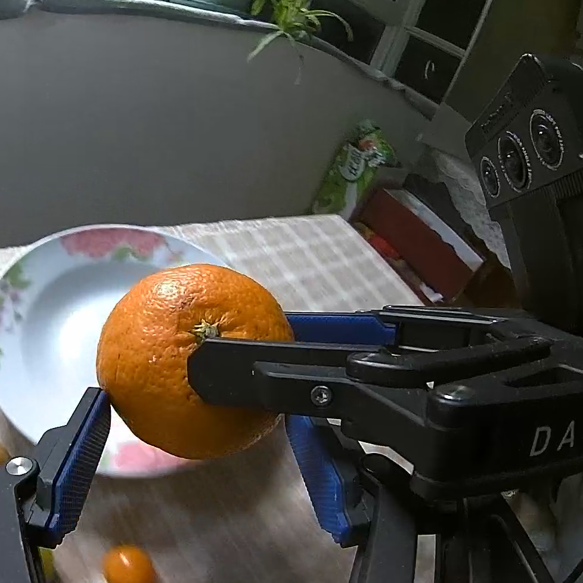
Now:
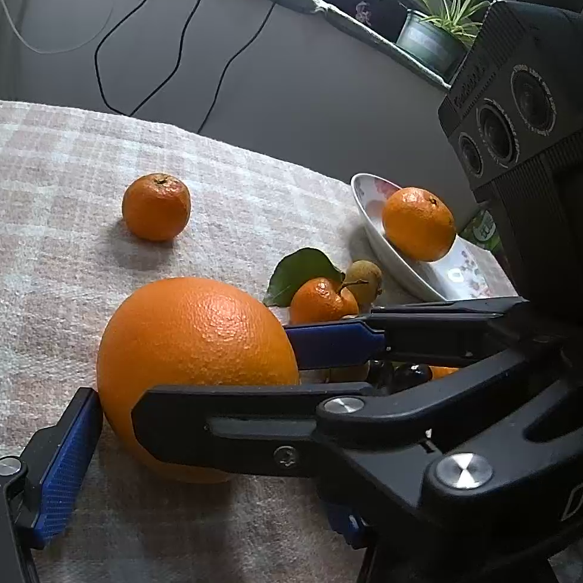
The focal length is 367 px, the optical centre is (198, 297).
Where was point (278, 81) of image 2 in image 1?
[17, 107]
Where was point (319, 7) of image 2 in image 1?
[30, 1]
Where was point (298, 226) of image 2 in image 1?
out of view
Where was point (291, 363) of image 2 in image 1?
moved
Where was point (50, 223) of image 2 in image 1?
out of view
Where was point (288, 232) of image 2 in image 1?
out of view
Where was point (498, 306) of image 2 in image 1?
moved
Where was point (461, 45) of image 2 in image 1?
out of view
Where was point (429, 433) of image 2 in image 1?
on the gripper
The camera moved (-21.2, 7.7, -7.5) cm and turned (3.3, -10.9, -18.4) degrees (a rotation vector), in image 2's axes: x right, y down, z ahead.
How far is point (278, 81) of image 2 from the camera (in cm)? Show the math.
In image 1: (17, 107)
Lens distortion: too large to triangulate
Estimated depth ≈ 53.7 cm
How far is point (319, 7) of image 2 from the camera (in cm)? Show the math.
In image 1: (30, 1)
Lens distortion: too large to triangulate
Estimated depth ≈ 42.0 cm
